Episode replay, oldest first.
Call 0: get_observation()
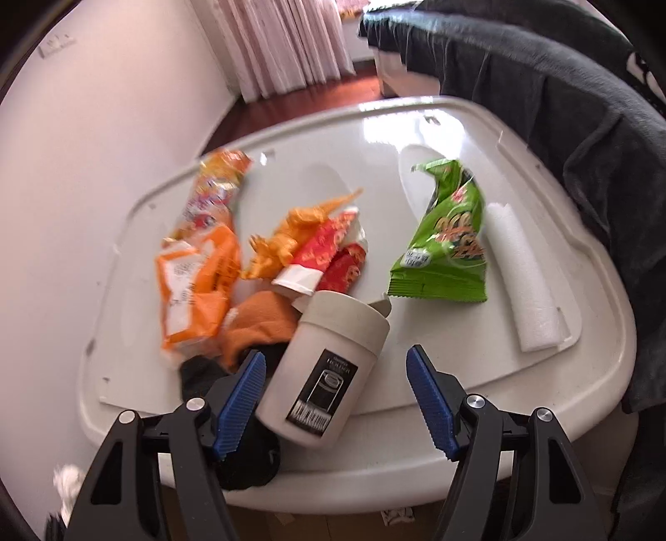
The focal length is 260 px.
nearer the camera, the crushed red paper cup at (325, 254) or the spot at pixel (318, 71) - the crushed red paper cup at (325, 254)
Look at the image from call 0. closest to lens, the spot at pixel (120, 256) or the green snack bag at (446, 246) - the green snack bag at (446, 246)
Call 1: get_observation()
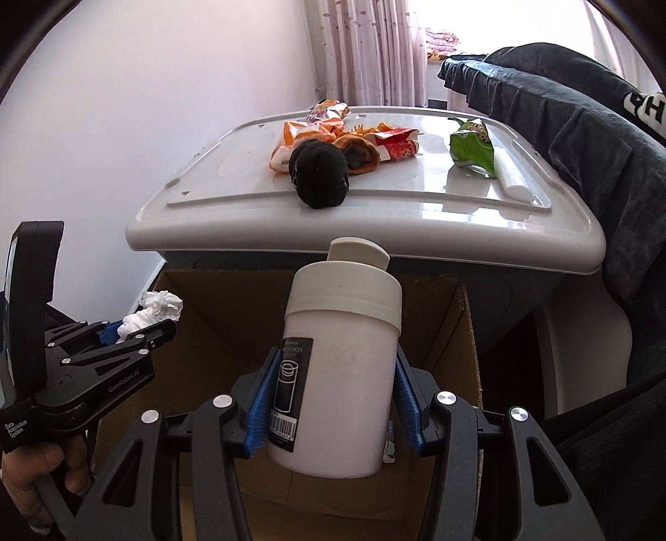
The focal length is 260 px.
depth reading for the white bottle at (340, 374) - 3.3 inches
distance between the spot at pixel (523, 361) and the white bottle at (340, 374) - 19.5 inches
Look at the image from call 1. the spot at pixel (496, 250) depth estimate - 7.0 inches
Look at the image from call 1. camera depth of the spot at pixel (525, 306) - 10.7 inches
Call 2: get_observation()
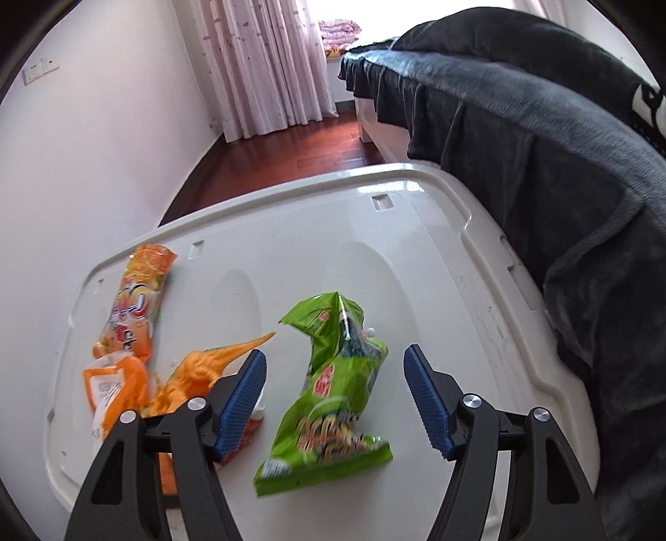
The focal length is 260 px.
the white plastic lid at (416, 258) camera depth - 8.5 inches
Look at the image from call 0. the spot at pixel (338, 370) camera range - 4.6 inches
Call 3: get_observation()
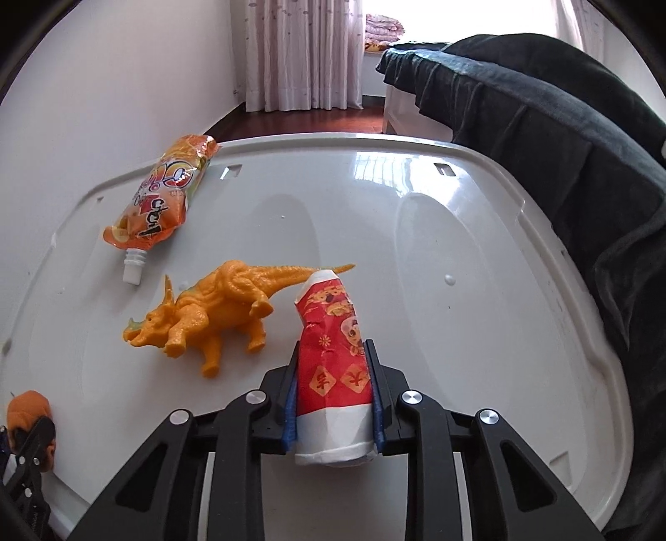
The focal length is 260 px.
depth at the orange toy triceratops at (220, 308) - 4.5 inches
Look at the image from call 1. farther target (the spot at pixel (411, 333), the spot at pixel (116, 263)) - the spot at pixel (116, 263)
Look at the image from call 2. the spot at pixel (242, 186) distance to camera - 44.1 inches
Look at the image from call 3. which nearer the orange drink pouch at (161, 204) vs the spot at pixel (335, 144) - the orange drink pouch at (161, 204)
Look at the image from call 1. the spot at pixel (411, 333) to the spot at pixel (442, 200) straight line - 6.4 inches
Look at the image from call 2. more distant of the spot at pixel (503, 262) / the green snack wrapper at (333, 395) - the spot at pixel (503, 262)
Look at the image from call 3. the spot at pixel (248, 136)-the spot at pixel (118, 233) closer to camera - the spot at pixel (118, 233)
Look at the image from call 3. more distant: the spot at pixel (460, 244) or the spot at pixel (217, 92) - the spot at pixel (217, 92)
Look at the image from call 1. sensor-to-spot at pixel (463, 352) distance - 7.7 inches
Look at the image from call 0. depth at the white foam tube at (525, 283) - 5.4 inches
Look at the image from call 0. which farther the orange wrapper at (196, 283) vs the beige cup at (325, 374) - the orange wrapper
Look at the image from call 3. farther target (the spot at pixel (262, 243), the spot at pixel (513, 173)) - the spot at pixel (513, 173)
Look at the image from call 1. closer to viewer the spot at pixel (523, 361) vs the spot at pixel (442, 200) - the spot at pixel (442, 200)
